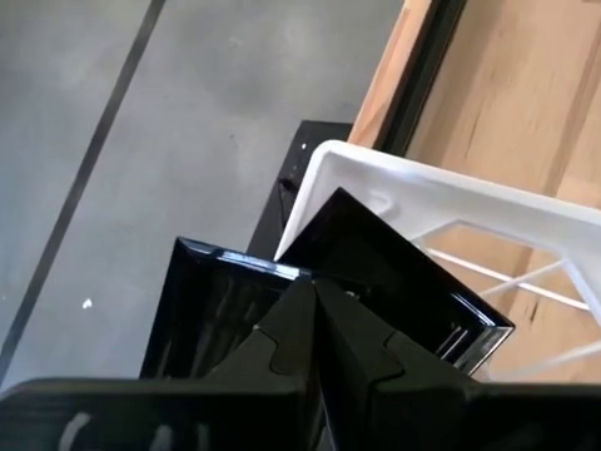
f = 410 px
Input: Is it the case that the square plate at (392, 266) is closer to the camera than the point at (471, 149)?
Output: yes
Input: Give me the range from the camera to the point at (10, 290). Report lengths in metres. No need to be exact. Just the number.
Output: 1.54
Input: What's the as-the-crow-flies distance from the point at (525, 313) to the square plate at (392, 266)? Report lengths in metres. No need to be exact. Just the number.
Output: 0.16
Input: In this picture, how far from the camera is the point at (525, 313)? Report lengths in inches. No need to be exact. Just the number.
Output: 10
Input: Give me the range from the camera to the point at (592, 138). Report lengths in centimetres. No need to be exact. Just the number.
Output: 25
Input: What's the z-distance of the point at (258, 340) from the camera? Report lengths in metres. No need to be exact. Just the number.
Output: 0.07
